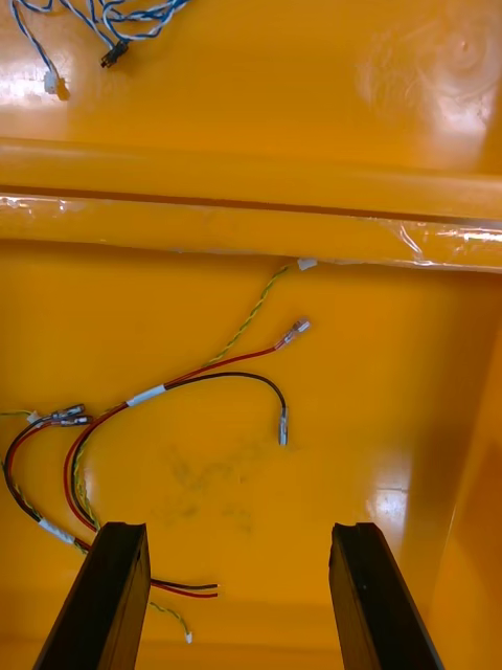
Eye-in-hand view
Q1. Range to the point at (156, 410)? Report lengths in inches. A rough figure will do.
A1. 9 inches

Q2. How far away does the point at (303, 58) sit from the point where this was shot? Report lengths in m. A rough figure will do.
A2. 0.18 metres

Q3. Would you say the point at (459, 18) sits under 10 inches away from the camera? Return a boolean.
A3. true

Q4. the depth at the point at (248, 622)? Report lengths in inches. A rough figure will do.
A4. 11 inches

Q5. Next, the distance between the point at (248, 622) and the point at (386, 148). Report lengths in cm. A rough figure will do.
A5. 30 centimetres

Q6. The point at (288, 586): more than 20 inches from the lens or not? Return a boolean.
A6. false

